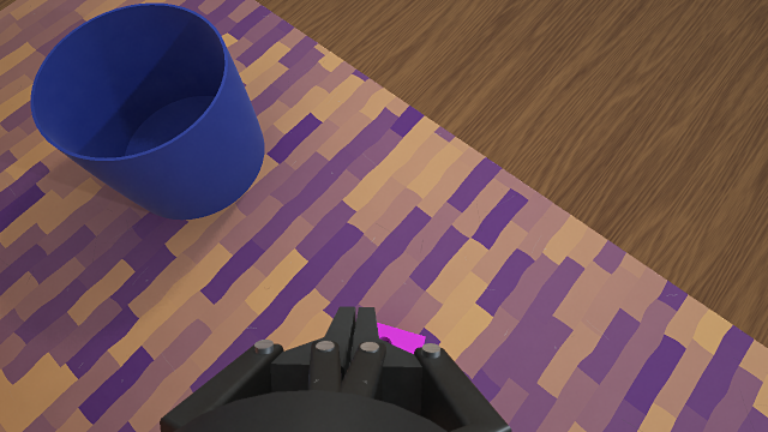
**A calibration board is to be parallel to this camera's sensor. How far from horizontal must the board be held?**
23 deg

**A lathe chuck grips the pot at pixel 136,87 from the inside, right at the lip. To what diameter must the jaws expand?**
6.3 inches

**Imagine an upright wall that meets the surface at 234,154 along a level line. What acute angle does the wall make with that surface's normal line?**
87 deg

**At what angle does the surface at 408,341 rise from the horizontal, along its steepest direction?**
0 deg

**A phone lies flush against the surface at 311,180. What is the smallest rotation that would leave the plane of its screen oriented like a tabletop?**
0 deg

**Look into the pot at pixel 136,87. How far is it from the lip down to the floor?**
4.9 inches

